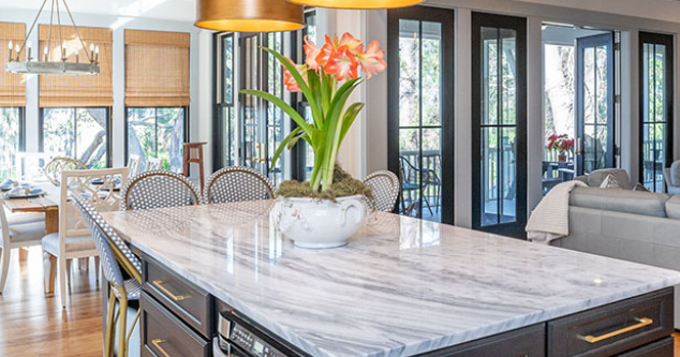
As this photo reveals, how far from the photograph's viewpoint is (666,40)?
769 centimetres

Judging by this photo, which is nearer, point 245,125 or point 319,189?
point 319,189

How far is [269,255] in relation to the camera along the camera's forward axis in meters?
2.31

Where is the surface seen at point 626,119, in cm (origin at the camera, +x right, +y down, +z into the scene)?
(313, -65, 741)

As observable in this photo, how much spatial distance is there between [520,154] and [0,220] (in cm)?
426

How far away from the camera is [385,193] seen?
4.08m

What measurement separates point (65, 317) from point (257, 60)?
8.69 feet

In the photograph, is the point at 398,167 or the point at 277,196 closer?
the point at 277,196

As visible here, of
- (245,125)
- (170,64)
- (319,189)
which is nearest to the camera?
(319,189)

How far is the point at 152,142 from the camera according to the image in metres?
8.64

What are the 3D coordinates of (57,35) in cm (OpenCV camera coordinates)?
(-292, -151, 796)

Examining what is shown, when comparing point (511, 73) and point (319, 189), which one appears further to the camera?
point (511, 73)

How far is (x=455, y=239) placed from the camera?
251 centimetres

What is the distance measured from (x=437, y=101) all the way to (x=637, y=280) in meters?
4.32

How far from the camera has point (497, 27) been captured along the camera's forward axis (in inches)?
248

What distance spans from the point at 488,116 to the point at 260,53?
209 centimetres

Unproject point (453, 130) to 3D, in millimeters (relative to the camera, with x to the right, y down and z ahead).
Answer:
(993, -422, 6119)

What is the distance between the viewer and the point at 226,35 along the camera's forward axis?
775 centimetres

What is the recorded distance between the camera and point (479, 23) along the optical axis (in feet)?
20.2

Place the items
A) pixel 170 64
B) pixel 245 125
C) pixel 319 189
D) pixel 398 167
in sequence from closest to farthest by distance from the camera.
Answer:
1. pixel 319 189
2. pixel 398 167
3. pixel 245 125
4. pixel 170 64

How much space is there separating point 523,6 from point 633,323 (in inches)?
201

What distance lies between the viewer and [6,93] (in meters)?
7.81

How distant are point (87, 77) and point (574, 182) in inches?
221
